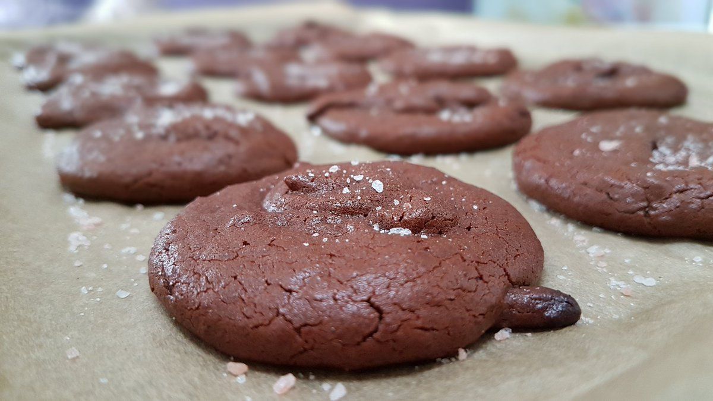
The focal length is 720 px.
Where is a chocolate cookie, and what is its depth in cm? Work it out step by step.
Location: (352, 265)
Edges: (149, 265), (541, 265)
Apparent span = 541 - 149 = 392 px
Actual span ≈ 6.8 cm
Distance from the camera = focal length × actual span / apparent span = 720 × 6.8 / 392 = 12.5 cm
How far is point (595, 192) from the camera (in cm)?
15.2
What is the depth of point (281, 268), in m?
0.12
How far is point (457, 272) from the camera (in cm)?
12.2
